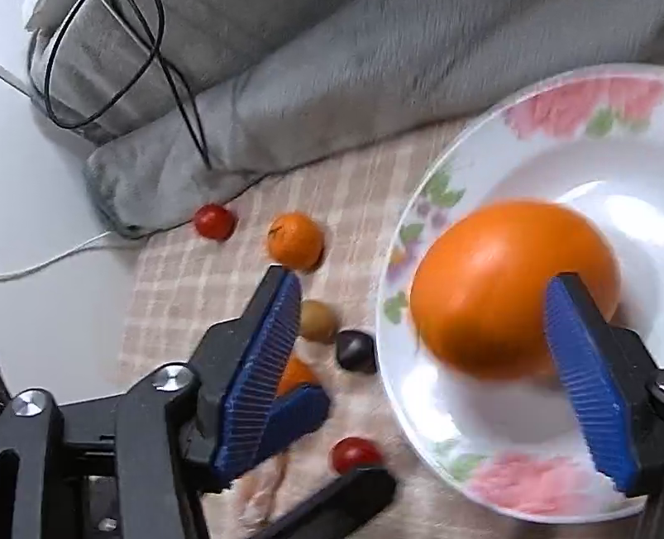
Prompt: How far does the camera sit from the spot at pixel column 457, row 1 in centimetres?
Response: 22.3 cm

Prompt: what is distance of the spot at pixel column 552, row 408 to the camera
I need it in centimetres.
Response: 18.6 cm

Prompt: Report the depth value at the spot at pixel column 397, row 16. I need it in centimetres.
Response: 24.5 cm

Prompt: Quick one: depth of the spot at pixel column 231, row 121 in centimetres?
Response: 35.7 cm

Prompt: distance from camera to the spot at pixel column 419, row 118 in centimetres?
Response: 28.6 cm

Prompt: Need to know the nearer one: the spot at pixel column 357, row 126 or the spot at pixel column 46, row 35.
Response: the spot at pixel column 357, row 126

